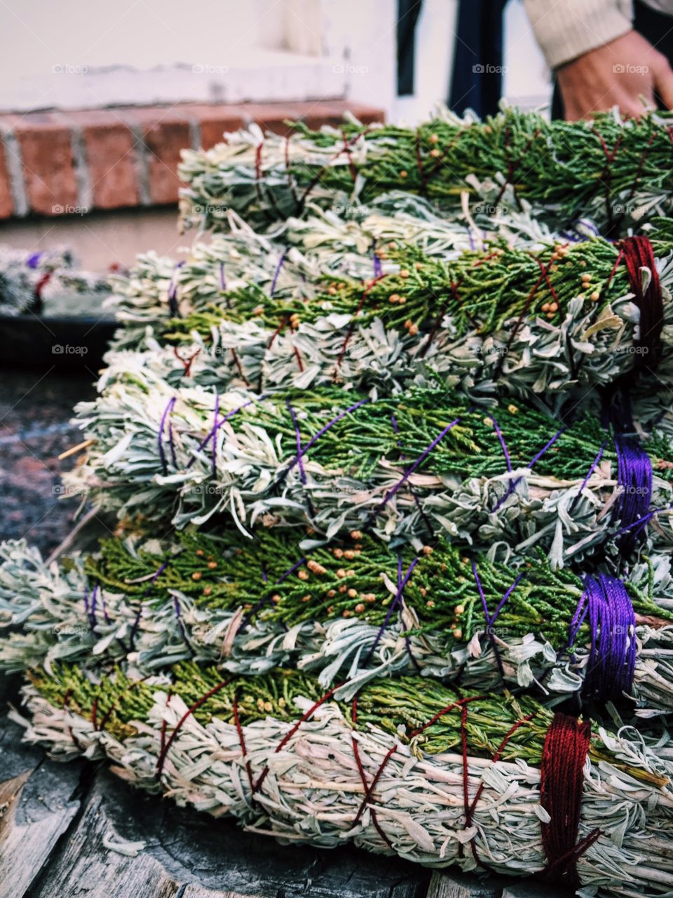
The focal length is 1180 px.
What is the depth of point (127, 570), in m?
0.426
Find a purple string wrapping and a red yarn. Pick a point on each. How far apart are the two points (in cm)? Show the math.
Purple string wrapping: at (606, 638), depth ~ 36.5 cm
Red yarn: at (563, 798), depth ~ 35.5 cm
Difference in the image plane ~ 4.9 cm
Depth difference = 36.5 - 35.5 = 1.0 cm
Total distance = sqrt(difference in the image plane**2 + depth difference**2) = sqrt(4.9**2 + 1.0**2) = 5.0 cm
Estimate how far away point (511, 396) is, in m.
0.412
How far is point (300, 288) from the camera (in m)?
0.448
